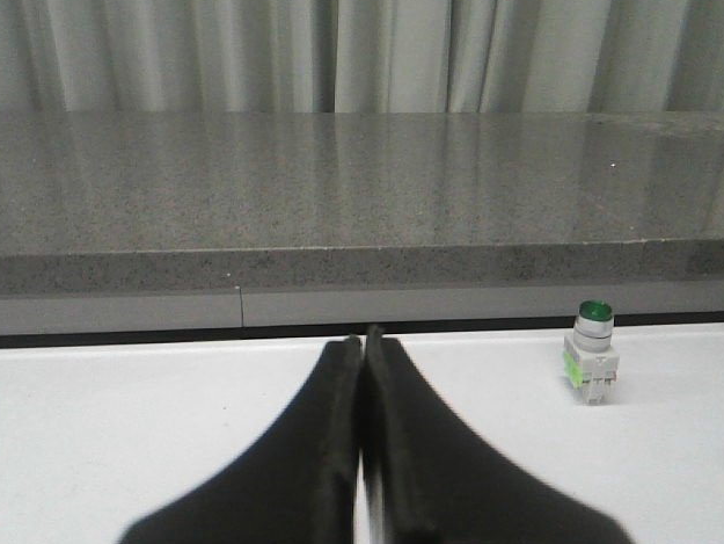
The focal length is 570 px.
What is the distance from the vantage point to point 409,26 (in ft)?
3.234

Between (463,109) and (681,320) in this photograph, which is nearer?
(681,320)

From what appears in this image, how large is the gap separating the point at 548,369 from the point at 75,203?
497 millimetres

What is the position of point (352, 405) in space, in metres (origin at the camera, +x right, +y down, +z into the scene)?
(-0.002, 0.022, 0.097)

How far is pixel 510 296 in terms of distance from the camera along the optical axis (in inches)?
21.36

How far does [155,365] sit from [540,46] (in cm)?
93.3

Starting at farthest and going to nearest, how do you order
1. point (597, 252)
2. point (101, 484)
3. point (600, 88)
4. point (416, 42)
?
point (600, 88)
point (416, 42)
point (597, 252)
point (101, 484)

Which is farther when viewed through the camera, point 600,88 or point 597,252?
point 600,88

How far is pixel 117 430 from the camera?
0.431m

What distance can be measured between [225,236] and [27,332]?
0.201 metres

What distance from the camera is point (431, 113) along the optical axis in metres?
1.061

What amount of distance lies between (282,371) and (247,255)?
105 millimetres

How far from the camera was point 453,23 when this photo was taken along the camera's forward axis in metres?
1.004

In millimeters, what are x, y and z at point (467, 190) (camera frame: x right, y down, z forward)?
(121, -93, 647)

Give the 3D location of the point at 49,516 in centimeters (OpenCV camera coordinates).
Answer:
(-19.4, 15.1, 36.2)

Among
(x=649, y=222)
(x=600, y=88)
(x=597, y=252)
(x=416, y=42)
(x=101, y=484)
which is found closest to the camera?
(x=101, y=484)

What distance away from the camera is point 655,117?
103.0 centimetres

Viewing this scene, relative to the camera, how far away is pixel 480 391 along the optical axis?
477mm

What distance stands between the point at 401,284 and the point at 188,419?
8.55 inches

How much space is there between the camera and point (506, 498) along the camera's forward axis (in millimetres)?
65

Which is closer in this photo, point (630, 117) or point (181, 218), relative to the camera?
point (181, 218)

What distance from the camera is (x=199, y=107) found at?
1.058 m

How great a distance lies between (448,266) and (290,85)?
2.161 ft
